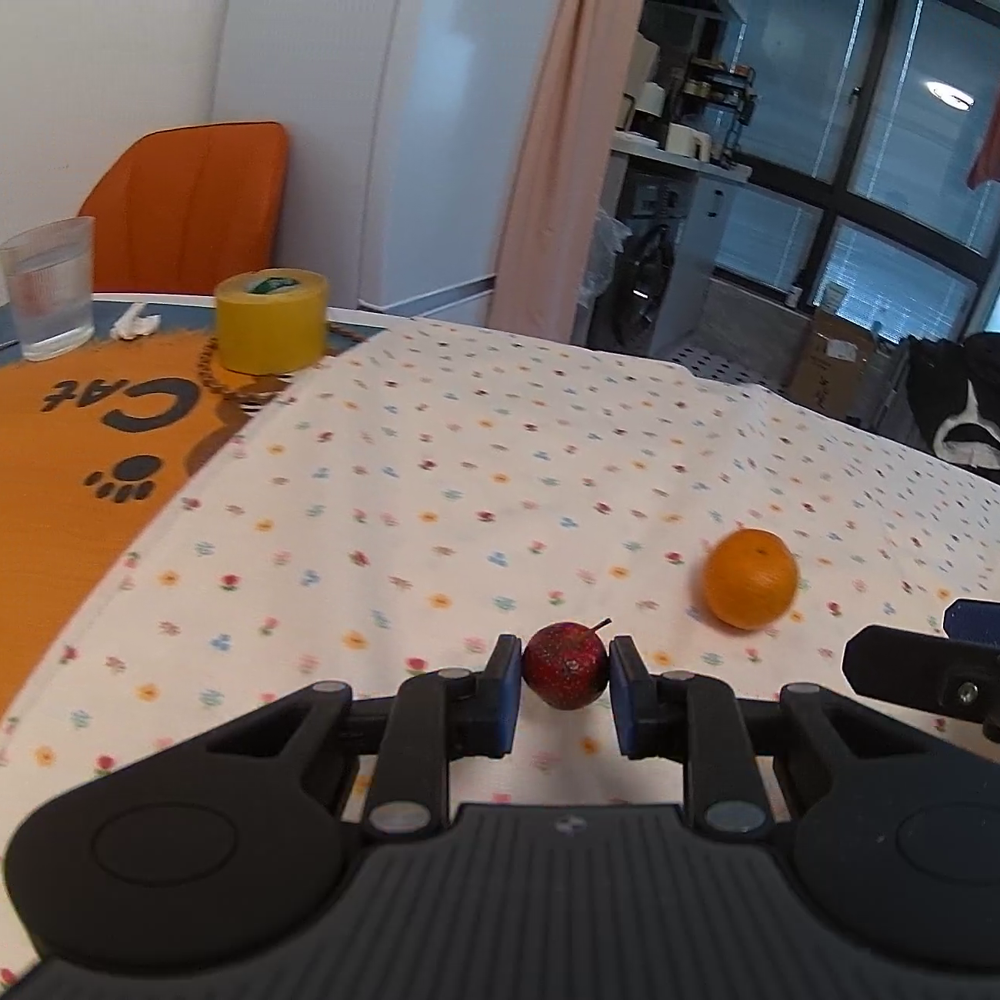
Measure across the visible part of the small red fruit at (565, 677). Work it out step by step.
Real size ≈ 2.3 cm
Edge pixels: (565, 621), (565, 709)
Apparent size = 709 − 621 = 88 px
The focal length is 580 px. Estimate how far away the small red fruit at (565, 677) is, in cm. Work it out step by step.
Depth = focal length × real size ÷ apparent size = 580 × 2.3 ÷ 88 = 15.2 cm
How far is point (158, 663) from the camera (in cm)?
15.6
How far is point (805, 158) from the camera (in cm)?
215.1
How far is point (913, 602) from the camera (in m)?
0.274
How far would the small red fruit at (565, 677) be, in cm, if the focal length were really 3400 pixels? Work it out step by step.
Depth = focal length × real size ÷ apparent size = 3400 × 2.3 ÷ 88 = 88.9 cm
